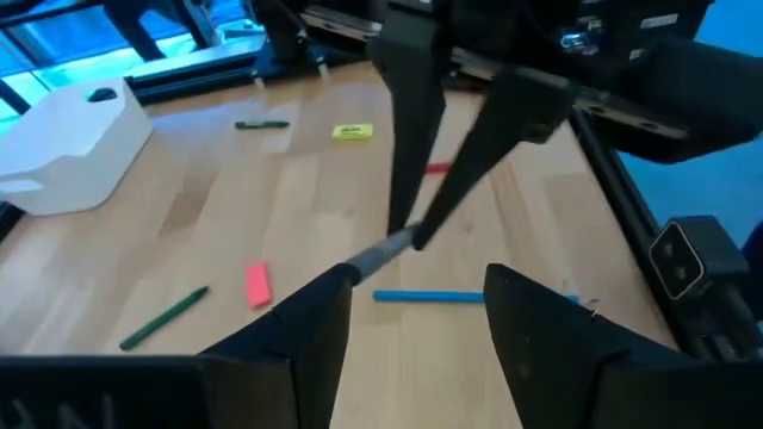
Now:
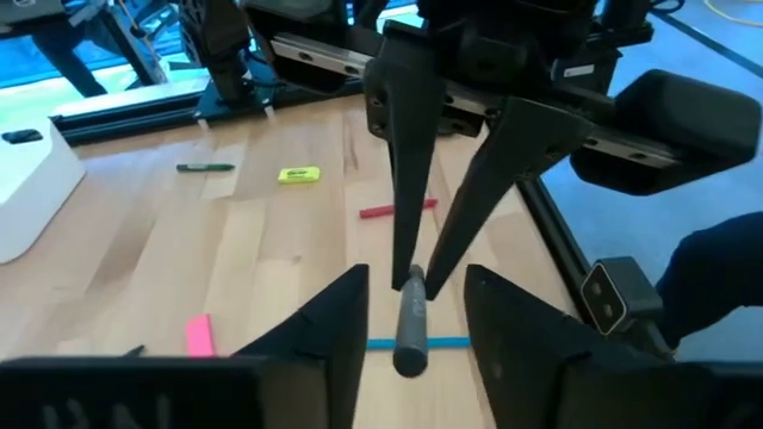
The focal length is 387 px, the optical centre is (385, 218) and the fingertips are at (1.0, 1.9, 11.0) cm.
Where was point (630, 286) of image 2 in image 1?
[709, 247]
